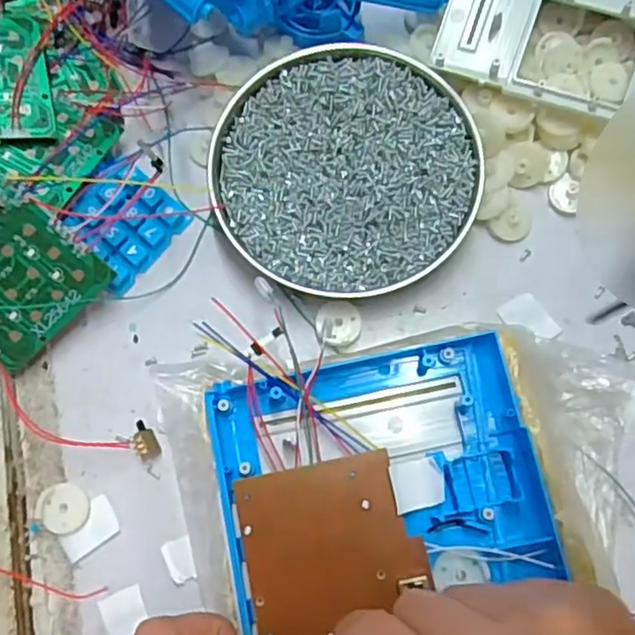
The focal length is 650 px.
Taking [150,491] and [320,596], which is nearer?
[320,596]

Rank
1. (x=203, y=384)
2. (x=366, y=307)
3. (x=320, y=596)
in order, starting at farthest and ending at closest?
(x=366, y=307)
(x=203, y=384)
(x=320, y=596)

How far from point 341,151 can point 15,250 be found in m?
0.170

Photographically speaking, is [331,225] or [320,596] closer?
[320,596]

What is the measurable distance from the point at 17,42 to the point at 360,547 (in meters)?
0.301

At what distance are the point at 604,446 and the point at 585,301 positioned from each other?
0.074 meters

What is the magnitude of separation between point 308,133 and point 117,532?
224mm

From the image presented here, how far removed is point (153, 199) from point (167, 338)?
74 millimetres

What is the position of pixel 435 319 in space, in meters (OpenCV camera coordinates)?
(0.061, 0.001, 0.335)

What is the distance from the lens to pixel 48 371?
0.334 meters

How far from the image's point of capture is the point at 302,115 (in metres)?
0.345

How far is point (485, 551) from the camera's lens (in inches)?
10.72

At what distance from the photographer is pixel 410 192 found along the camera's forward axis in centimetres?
33.1

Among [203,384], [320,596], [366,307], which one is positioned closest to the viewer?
[320,596]

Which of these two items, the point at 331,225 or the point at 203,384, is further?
the point at 331,225

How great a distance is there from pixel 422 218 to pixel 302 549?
0.169m

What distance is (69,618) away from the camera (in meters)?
0.303

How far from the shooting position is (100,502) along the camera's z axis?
31.6 cm

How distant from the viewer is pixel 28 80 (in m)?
0.329

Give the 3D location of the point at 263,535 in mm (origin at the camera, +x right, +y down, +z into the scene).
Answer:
(-23, 92, 274)

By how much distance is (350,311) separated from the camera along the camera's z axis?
12.95 inches

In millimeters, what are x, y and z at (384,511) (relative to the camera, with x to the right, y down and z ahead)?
(28, 82, 273)

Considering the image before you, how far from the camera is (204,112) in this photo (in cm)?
36.8
